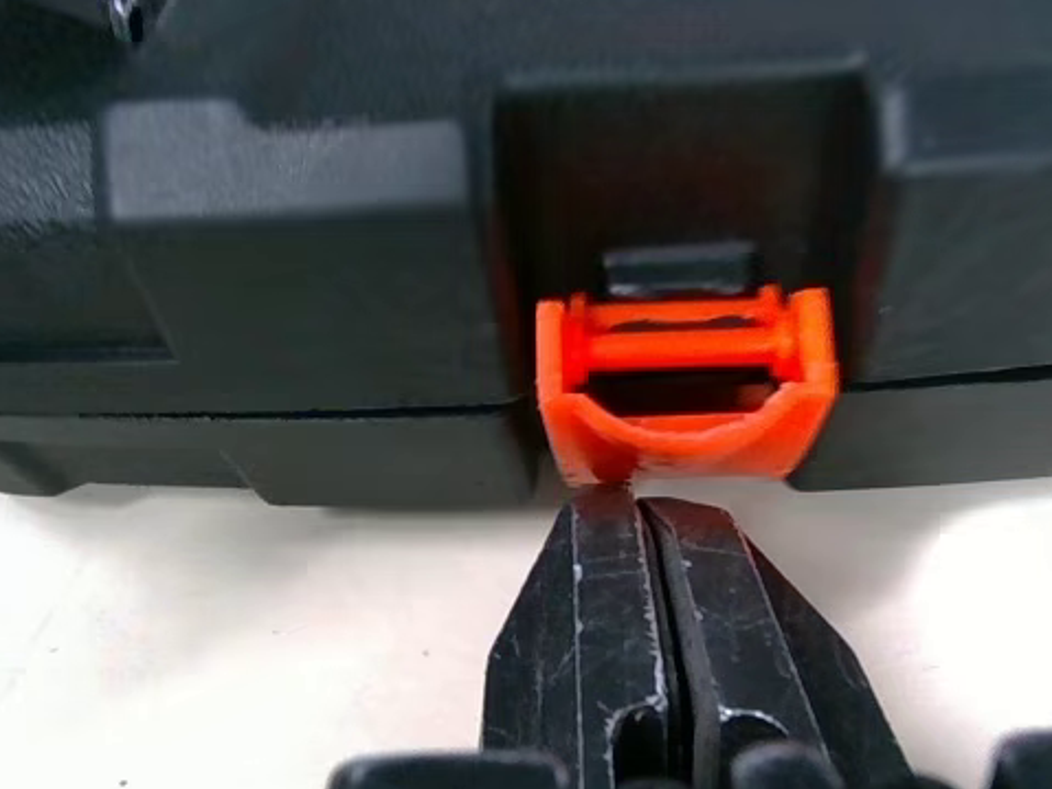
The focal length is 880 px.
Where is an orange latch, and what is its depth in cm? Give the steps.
Pixel: (655, 387)
Opposite edges: (538, 392), (837, 378)
Size in pixels = sqrt((837 - 538)**2 + (392 - 378)**2) = 299 px
True size ~ 2.9 cm
Distance = focal length * true size / size in pixels = 880 * 2.9 / 299 = 8.5 cm
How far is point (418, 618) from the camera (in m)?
0.113
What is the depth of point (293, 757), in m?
0.104
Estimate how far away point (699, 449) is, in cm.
9.2
